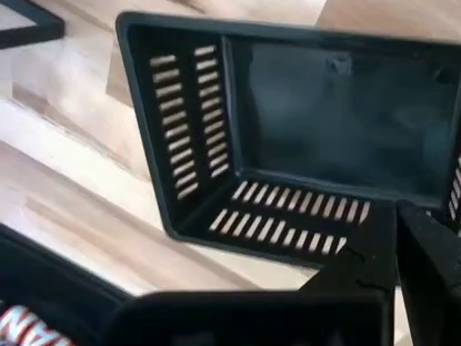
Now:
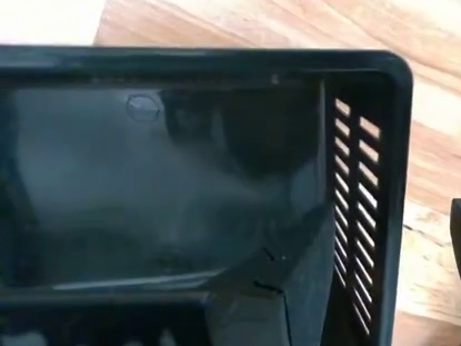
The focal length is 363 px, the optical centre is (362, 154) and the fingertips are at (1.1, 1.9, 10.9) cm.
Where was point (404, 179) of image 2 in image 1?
out of view
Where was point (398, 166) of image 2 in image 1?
out of view
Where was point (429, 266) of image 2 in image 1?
out of view
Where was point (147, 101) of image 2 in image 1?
[341, 60]
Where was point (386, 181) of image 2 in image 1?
out of view
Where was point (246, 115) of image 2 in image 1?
[405, 77]
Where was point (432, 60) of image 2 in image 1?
out of view
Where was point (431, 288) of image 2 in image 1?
out of view
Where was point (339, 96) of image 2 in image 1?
out of view
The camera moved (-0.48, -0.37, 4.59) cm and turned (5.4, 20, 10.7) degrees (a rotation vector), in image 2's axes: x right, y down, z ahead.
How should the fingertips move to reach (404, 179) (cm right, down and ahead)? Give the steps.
In image 1: out of view, so can't triangulate
Depth: about 9.4 cm
Right of the camera = (x - centre x) * depth / focal length = (404 - 362) * 9.4 / 363 = 1.1 cm
Down from the camera = (y - centre y) * depth / focal length = (179 - 154) * 9.4 / 363 = 0.6 cm
From the fingertips = (right, down, depth) - fingertips = (1.1, 0.6, 9.4) - (1.1, 1.9, 10.9) = (0.0, -1.3, -1.5) cm
Between the fingers? maybe
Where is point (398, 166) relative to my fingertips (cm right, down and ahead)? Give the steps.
In image 1: out of view, so can't triangulate
Depth: about 9.2 cm
Right of the camera = (x - centre x) * depth / focal length = (398 - 362) * 9.2 / 363 = 0.9 cm
Down from the camera = (y - centre y) * depth / focal length = (166 - 154) * 9.2 / 363 = 0.3 cm
From the fingertips = (right, down, depth) - fingertips = (0.9, 0.3, 9.2) - (1.1, 1.9, 10.9) = (-0.2, -1.6, -1.7) cm
Between the fingers? no
